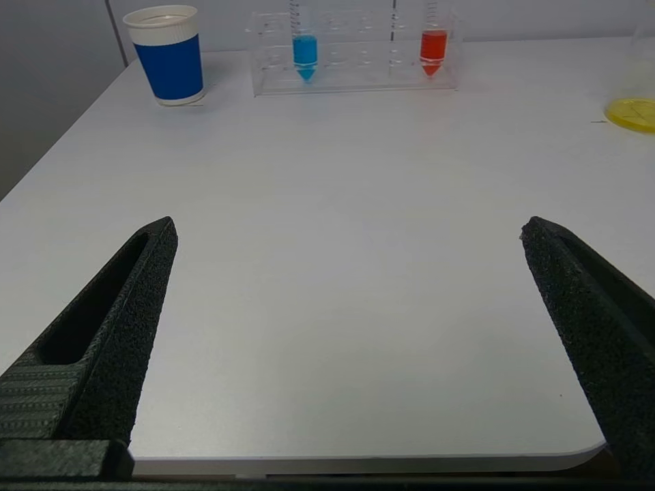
Has pixel (516,259) got more than 0.73 metres of space between it and the camera?
no
Is the distance from the camera to pixel (564,71) greater than the distance to pixel (309,346)?
yes
Pixel (544,70) is how far from pixel (376,365)? Round it. Tell me briefly.
Around 0.51 metres, point to point.
